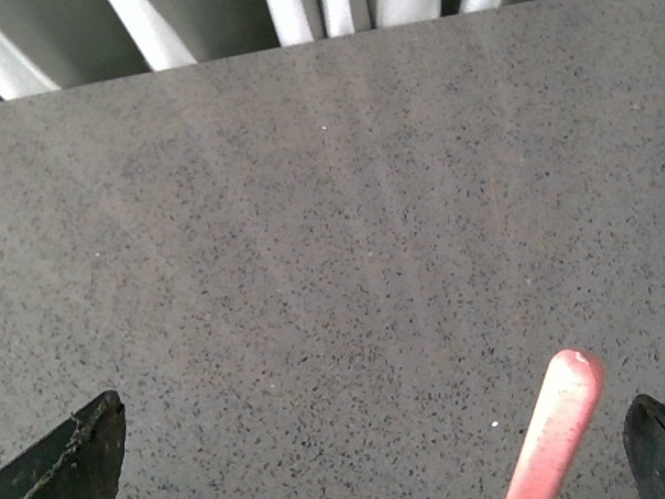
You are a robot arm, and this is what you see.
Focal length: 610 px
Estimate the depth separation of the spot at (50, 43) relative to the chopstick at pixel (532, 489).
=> Approx. 0.350 m
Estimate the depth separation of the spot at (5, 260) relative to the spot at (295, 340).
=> Approx. 0.070 m
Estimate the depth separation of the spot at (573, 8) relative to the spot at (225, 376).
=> Approx. 0.081 m
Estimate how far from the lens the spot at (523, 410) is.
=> Approx. 0.281 m
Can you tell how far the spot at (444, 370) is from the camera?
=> Approx. 0.295 m
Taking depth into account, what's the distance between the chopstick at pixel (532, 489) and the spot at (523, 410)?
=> Approx. 0.200 m
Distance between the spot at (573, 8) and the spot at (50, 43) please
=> Approx. 0.365 m
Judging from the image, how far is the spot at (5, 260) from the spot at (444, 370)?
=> Approx. 0.290 m
